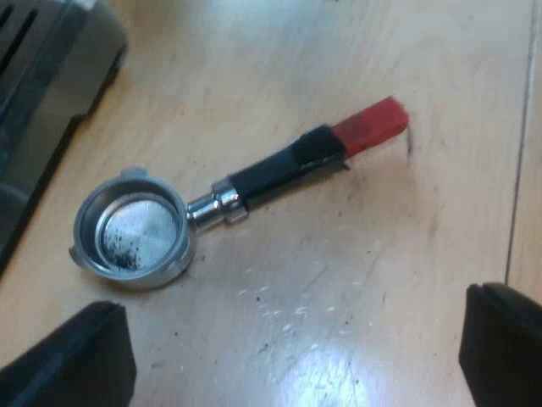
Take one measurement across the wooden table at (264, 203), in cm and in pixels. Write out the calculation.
Actual span ≈ 29.2 cm
Edges: (41, 203), (511, 203)
Apparent span = 511 − 41 = 470 px
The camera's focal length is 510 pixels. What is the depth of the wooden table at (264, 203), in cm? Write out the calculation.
Depth = focal length × actual span ÷ apparent span = 510 × 29.2 ÷ 470 = 31.7 cm
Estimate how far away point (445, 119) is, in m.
0.348
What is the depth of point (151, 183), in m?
0.282
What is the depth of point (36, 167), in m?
0.299
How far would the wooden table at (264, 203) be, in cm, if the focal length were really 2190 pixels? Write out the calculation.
Depth = focal length × actual span ÷ apparent span = 2190 × 29.2 ÷ 470 = 136.1 cm
